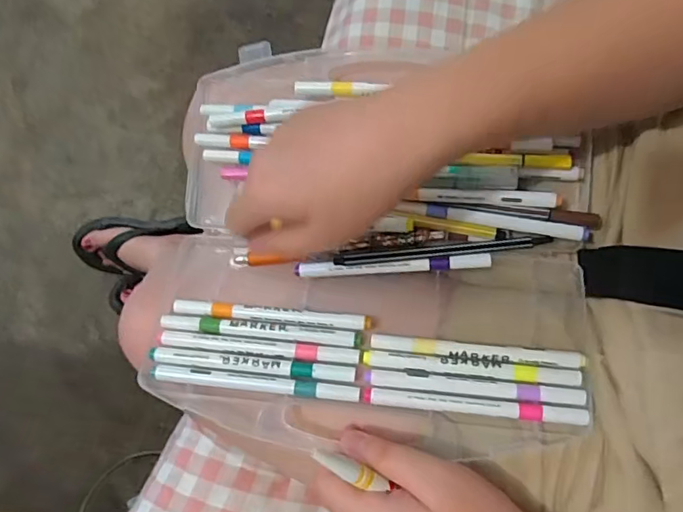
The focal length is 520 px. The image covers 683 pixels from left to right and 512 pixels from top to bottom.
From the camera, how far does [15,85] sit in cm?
89.2

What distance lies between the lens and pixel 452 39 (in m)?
0.490

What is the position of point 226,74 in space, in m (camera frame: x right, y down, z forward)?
(-0.084, -0.133, 0.387)

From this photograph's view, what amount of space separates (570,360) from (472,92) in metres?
0.180

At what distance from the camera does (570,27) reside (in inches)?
9.77

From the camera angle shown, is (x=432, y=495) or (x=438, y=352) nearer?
(x=432, y=495)

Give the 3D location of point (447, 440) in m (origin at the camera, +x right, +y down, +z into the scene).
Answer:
(0.065, 0.114, 0.318)

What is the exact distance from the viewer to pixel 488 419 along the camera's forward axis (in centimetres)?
31.4

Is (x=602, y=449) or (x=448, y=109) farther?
(x=602, y=449)

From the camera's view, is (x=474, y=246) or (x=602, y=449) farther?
(x=474, y=246)

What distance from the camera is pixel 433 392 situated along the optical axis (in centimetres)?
31.9

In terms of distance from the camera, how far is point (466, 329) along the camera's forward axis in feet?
1.113

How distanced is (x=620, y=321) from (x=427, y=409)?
4.87 inches

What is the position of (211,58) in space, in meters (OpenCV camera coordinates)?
(-0.220, -0.336, 0.900)

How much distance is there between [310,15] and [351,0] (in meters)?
0.458

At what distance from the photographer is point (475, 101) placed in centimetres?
24.5

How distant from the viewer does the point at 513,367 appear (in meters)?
0.321

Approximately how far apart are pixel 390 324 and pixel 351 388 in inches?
1.95

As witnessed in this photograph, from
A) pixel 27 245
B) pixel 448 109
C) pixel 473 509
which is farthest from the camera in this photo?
pixel 27 245

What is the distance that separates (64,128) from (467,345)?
0.843 meters

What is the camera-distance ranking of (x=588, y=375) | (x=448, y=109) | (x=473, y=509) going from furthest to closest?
(x=588, y=375), (x=473, y=509), (x=448, y=109)

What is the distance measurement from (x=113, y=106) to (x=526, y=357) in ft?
2.823

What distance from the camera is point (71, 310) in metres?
0.860
